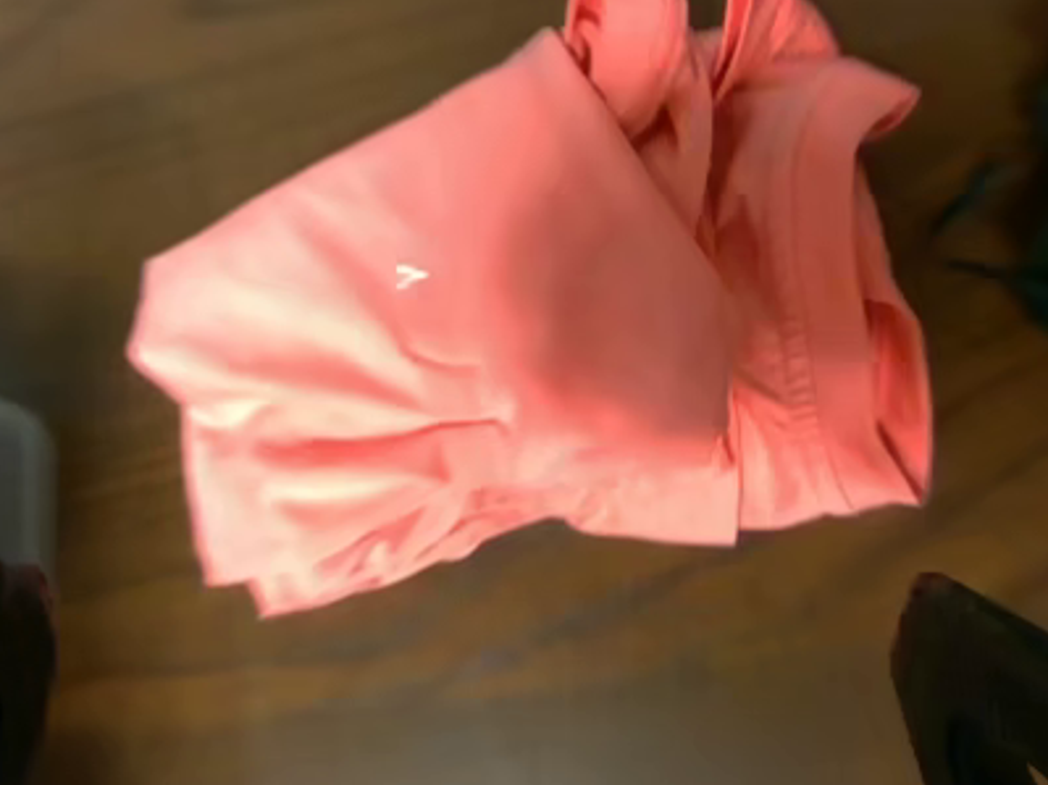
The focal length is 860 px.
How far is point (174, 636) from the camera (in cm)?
26.4
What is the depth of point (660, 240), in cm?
20.1
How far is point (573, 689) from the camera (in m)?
0.227
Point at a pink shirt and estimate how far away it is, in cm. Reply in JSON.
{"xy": [552, 316], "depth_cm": 20.6}
